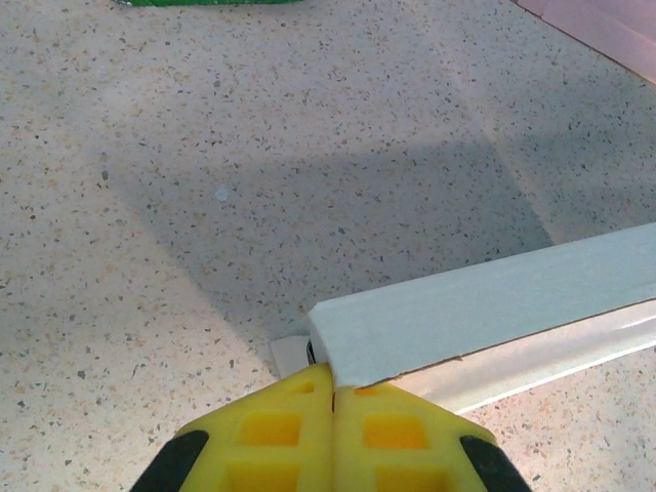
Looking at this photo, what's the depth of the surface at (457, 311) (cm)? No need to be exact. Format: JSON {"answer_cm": 10}
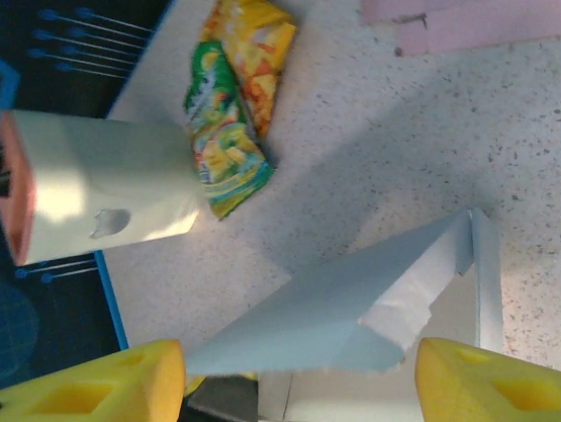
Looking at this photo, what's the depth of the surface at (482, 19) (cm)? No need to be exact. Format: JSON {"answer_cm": 26}
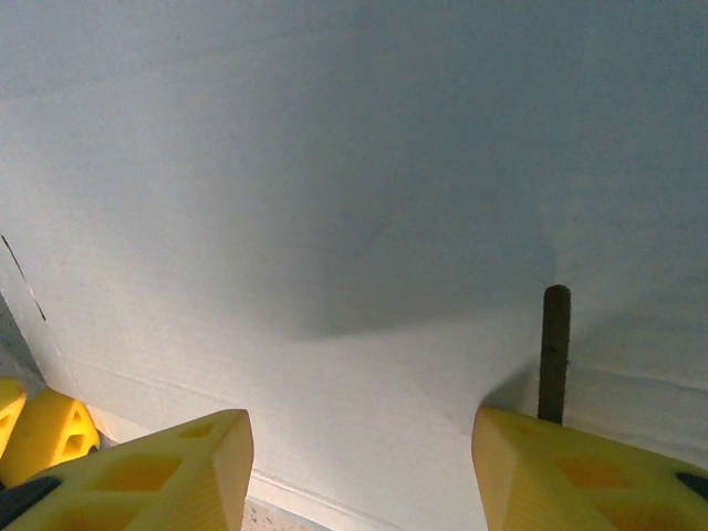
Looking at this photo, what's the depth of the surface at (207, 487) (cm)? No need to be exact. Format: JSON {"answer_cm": 7}
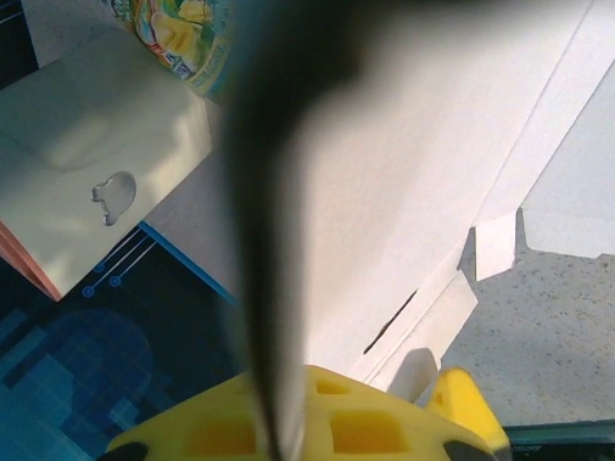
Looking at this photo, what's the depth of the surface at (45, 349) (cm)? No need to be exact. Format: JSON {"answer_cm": 70}
